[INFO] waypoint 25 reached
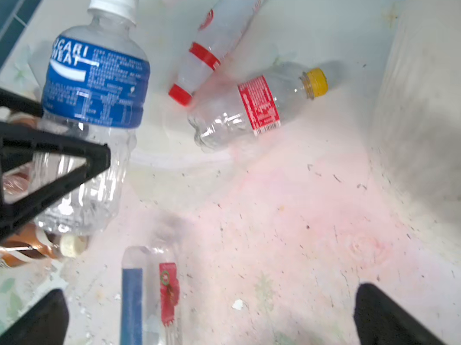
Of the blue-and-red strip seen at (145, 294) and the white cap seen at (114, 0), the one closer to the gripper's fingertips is the white cap.
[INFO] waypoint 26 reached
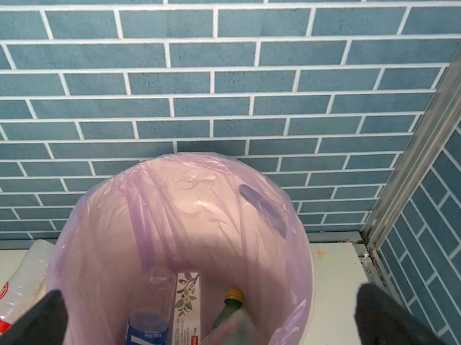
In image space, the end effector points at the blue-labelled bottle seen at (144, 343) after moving down.
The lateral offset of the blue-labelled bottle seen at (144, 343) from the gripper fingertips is 89 mm left.
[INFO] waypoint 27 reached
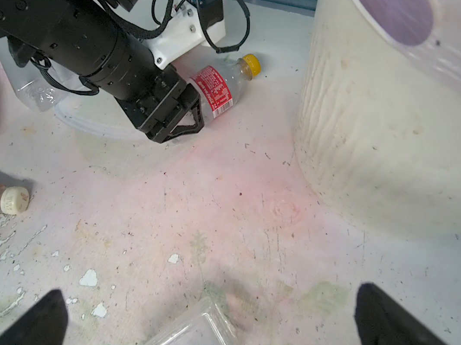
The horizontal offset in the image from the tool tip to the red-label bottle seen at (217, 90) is 14 mm right.
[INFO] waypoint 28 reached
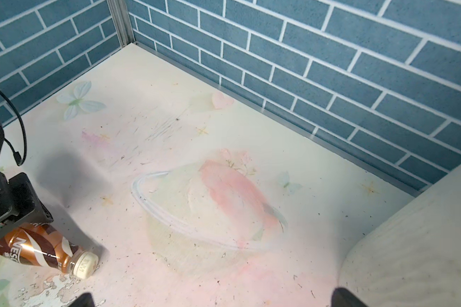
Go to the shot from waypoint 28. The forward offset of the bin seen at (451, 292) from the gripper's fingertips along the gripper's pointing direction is 60 mm.
